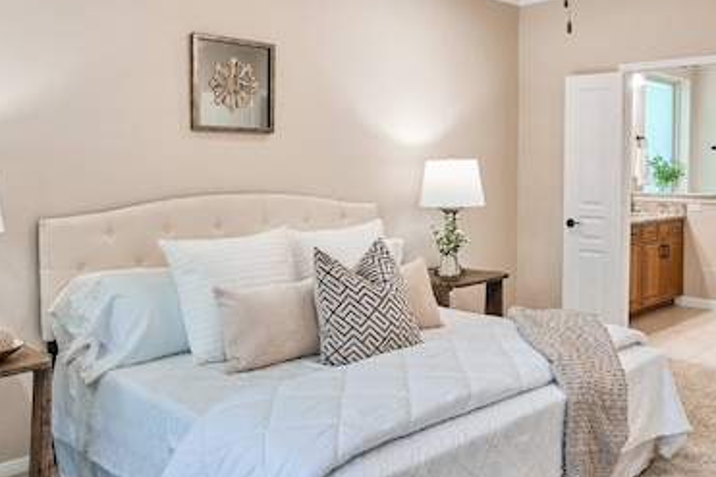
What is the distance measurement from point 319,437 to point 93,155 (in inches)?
76.1

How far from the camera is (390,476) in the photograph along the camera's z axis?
6.25 ft

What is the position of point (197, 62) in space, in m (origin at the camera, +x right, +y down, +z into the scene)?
(-0.79, -0.88, 3.53)

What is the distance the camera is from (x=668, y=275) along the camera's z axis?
6.13 metres

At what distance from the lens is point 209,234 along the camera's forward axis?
3.56m

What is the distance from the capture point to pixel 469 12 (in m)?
4.95

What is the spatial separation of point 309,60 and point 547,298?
266cm

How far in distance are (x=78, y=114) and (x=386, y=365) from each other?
1.83 m

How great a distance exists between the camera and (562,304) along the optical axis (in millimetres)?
5226

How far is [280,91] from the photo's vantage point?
3.91 meters

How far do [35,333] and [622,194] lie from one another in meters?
3.68

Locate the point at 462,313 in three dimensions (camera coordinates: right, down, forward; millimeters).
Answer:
(541, 383, 3581)

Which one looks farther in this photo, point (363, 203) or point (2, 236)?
point (363, 203)

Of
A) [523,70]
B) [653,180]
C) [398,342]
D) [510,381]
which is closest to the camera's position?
[510,381]

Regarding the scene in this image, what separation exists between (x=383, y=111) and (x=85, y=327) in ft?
7.45

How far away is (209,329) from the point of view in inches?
113

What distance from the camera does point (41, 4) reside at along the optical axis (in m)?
3.05

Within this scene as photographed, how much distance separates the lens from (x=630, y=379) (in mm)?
2776

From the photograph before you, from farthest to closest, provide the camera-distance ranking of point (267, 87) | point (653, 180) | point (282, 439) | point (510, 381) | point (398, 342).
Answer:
point (653, 180) > point (267, 87) > point (398, 342) > point (510, 381) > point (282, 439)

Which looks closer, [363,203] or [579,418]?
[579,418]

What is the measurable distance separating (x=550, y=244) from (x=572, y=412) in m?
3.00

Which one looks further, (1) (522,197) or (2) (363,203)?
(1) (522,197)

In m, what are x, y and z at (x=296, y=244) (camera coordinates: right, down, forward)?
(-0.29, 0.02, 3.41)
